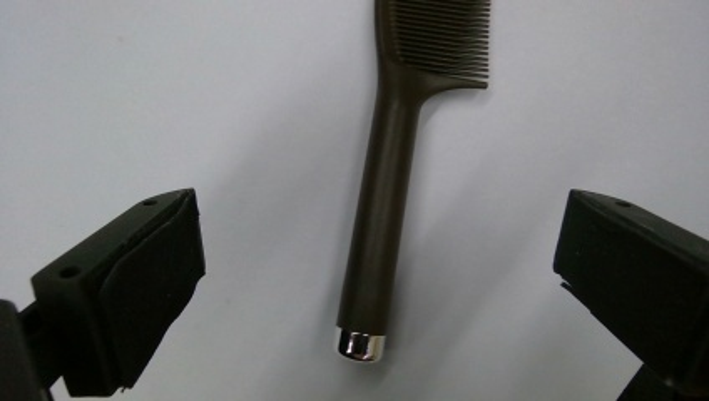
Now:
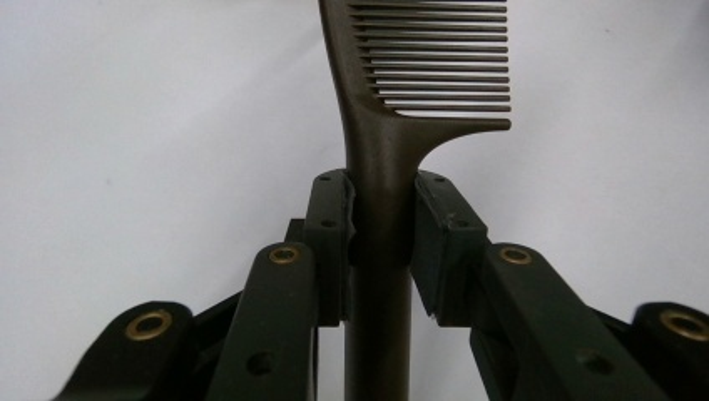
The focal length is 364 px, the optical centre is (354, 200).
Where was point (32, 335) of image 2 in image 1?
[89, 183]
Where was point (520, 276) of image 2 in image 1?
on the gripper
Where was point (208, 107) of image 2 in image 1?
out of view
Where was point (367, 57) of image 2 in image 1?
moved
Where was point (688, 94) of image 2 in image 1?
out of view
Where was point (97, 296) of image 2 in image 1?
[135, 147]
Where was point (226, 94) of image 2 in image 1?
out of view
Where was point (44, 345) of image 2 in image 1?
[101, 190]
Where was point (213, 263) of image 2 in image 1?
[235, 107]
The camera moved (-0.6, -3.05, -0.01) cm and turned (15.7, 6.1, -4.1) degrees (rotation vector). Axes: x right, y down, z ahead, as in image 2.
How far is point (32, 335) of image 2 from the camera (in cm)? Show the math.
In image 1: (89, 183)
Lens distortion: small
Corrected for the turn = (89, 183) rotated by (-15.7, -6.1, 4.1) degrees = (17, 264)
Disparity in y = 264 − 335 = -71 px
Pixels from centre = 264 − 200 = 64 px
Depth = (focal length × move down − pixels from centre × move ahead) ÷ disparity = (364 × (-3.05) − 64 × (-0.01)) ÷ (-71) = (-1110.2 − (-0.64)) ÷ (-71) = -1109.56 ÷ (-71) = 15.6 cm
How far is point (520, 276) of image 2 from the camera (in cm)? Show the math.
In image 1: it moves with the camera, so can't triangulate
Depth ≈ 6.7 cm
